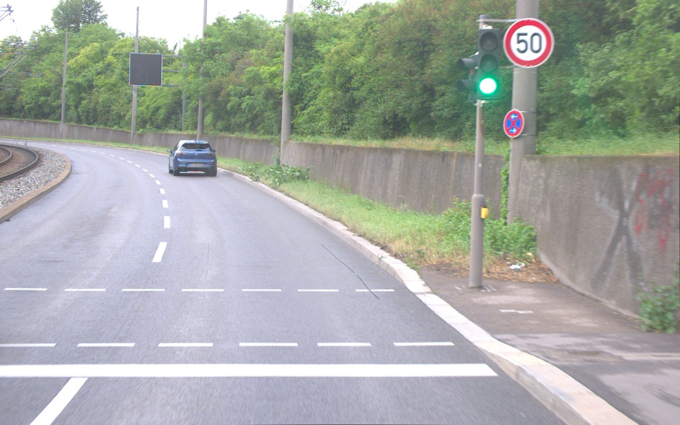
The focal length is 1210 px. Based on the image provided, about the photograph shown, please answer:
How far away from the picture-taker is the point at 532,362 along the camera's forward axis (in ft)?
30.7

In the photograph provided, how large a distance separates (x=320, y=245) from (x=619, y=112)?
227 inches

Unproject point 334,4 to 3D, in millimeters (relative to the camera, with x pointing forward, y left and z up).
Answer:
(50166, 156, 8348)

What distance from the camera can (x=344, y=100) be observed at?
41253 millimetres

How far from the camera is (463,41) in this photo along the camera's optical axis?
941 inches

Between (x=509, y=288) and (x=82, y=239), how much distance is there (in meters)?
9.09

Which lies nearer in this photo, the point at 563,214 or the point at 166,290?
the point at 166,290

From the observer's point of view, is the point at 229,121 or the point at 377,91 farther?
the point at 229,121

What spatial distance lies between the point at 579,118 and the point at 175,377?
41.6 feet

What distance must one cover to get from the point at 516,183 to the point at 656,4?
3.56 metres

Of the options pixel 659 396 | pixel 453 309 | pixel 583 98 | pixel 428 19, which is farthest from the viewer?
pixel 428 19

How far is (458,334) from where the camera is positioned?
1151 centimetres

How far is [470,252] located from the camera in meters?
16.9

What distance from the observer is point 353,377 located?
9224 mm

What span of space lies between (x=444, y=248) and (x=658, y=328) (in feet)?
20.7

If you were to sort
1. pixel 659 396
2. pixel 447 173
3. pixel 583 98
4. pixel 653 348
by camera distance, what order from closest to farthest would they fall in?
pixel 659 396, pixel 653 348, pixel 583 98, pixel 447 173

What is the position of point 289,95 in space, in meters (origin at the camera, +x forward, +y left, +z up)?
(50.21, 1.99, 4.65)

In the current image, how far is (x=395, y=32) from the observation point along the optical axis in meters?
28.3

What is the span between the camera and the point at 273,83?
51166mm

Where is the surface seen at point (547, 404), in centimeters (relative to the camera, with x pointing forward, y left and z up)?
(812, -140, -131)

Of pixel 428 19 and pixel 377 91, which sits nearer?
pixel 428 19

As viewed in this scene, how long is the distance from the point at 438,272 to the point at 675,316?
5.04 metres

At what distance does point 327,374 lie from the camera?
30.4ft
